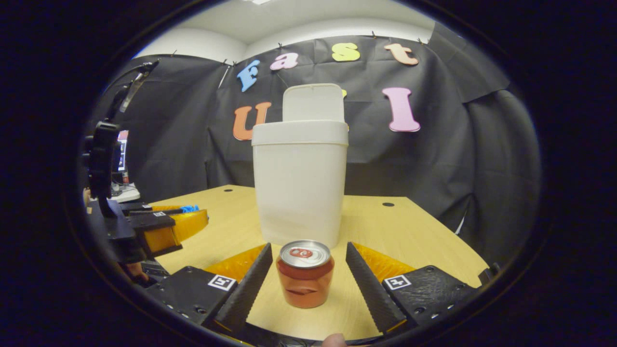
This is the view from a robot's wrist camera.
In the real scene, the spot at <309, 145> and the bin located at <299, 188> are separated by 0.092 meters, point to point.
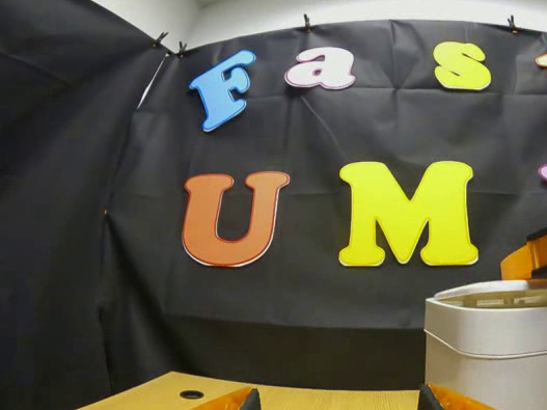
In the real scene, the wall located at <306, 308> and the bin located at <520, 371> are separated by 0.575 meters, point to point.
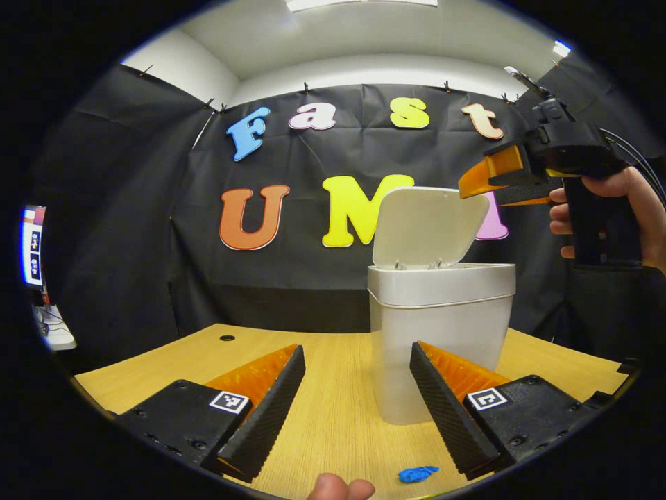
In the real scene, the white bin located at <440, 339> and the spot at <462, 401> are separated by 0.170 meters, point to point.
